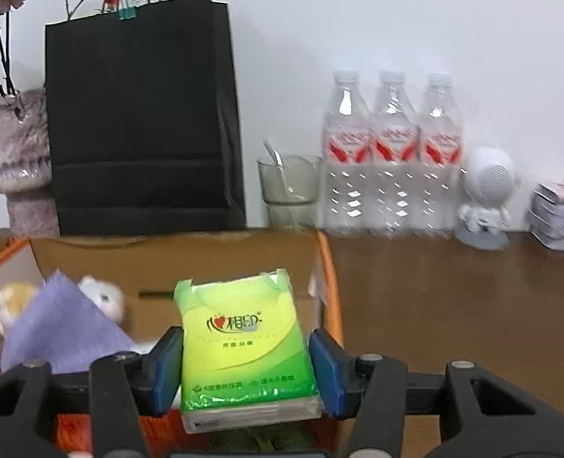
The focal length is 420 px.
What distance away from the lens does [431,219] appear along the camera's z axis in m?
0.571

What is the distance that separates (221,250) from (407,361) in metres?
0.205

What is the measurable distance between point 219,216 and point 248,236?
0.399 feet

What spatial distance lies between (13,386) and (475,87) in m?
0.614

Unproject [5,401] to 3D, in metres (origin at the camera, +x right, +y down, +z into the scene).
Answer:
(-0.058, 0.037, 0.069)

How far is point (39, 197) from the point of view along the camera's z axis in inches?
22.07

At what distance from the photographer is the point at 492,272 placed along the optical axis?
46.8 cm

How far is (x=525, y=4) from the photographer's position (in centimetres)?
47.2

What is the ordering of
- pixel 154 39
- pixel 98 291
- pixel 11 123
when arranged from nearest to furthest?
pixel 98 291 → pixel 154 39 → pixel 11 123

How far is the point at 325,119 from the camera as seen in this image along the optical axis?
551 millimetres

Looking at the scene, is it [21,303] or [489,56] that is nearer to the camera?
[21,303]

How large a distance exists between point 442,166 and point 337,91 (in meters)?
0.169

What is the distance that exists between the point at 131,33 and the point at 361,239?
40.4cm

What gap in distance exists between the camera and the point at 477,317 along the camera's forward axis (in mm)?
380

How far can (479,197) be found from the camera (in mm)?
526

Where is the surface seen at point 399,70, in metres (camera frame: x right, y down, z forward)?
(0.165, -0.218, 0.536)

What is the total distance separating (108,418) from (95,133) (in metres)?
0.508

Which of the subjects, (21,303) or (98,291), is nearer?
(21,303)

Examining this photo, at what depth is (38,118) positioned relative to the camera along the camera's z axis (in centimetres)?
52.3

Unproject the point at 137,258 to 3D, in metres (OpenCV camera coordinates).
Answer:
(-0.149, 0.030, 0.417)

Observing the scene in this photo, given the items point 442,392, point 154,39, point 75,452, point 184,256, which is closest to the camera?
point 442,392

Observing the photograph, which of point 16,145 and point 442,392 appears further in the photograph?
point 16,145

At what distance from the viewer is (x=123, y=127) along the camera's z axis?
49.3 cm
